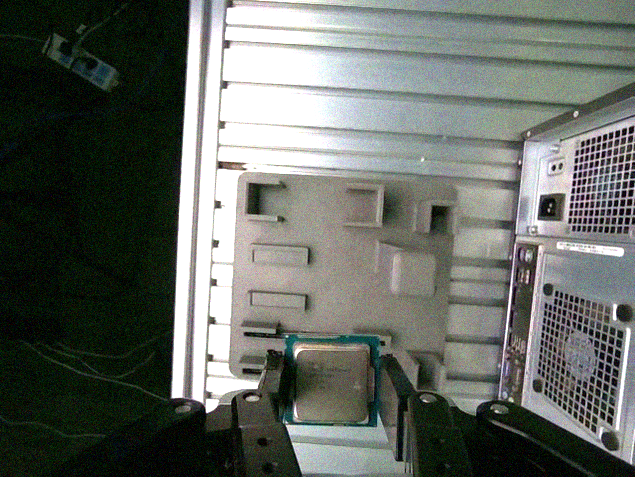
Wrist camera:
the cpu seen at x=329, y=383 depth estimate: 154 millimeters
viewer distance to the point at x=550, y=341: 314 millimeters
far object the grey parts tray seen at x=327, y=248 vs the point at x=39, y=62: the point at x=39, y=62
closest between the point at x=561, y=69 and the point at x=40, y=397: the point at x=561, y=69
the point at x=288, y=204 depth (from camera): 390 millimeters
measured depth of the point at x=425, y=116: 388 millimeters
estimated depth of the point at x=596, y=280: 266 millimeters
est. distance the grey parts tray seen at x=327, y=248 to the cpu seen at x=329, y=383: 242 millimeters
